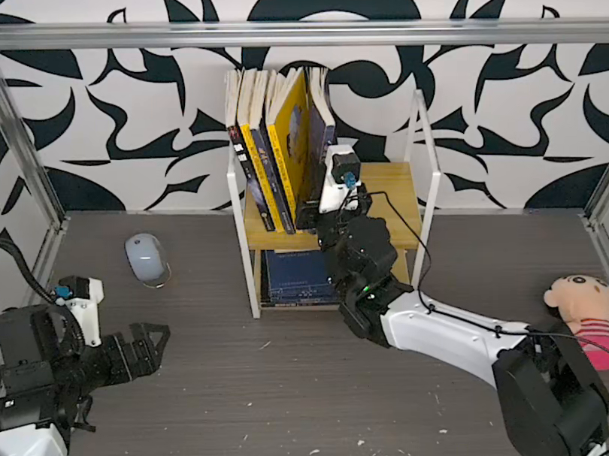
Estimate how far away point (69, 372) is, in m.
0.668
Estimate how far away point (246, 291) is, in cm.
99.7
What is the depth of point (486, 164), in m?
1.209
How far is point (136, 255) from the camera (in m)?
1.056
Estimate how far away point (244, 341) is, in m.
1.043
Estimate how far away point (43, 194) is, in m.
1.205
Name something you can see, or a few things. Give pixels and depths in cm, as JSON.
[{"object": "black barcode book on shelf", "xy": [238, 137], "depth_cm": 78.3}]
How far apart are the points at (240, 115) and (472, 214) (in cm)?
66.0
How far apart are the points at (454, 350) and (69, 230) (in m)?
0.917
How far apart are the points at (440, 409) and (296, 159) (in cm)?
47.6
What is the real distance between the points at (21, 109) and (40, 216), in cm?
25.4
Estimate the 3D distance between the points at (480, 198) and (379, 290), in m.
0.626
